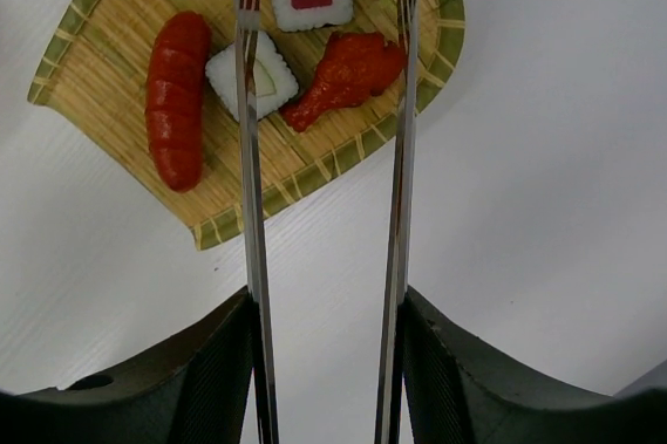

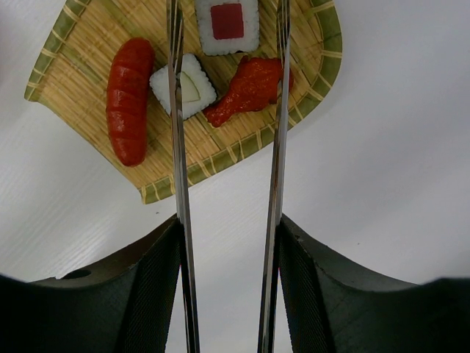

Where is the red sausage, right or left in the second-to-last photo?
Left.

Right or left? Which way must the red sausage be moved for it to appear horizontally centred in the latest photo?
Right.

